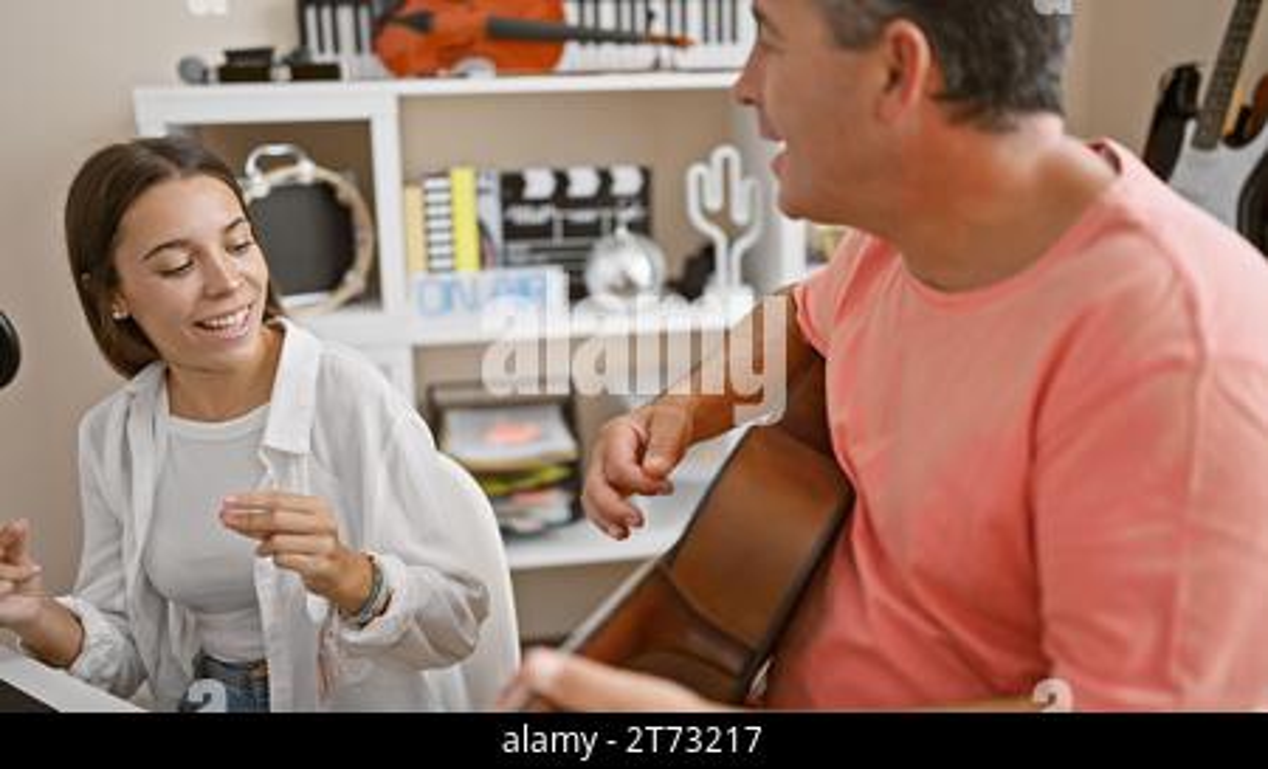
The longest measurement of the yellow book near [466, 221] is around 0.21 metres.
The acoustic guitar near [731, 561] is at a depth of 2.45 metres.
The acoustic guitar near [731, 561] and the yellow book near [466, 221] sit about 1.80 metres from each other.
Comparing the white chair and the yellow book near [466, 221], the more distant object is the yellow book.
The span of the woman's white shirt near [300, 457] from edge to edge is 0.52 metres.
